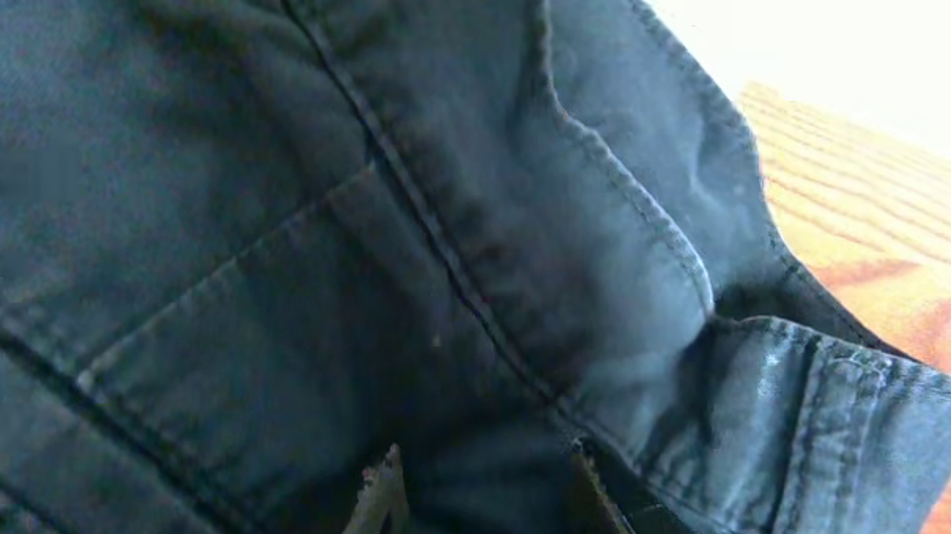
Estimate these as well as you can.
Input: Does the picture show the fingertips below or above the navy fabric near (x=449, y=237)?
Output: below
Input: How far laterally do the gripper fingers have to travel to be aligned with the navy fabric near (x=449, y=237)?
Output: 0.009 m left
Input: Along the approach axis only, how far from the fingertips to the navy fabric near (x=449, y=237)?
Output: 0.062 m
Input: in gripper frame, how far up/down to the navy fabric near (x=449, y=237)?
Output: 0.022 m up
